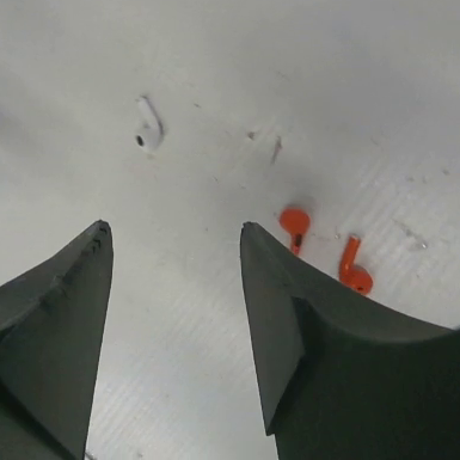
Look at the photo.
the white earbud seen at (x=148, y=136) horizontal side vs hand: left
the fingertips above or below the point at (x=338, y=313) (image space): above
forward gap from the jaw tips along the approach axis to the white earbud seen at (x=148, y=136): 10.5 cm
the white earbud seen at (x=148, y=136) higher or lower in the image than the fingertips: higher
